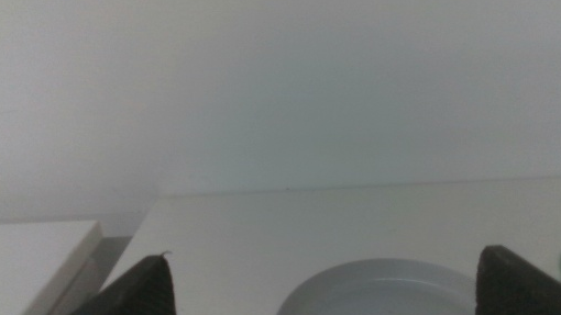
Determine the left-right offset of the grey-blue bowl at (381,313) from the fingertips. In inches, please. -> right by 2.3 inches
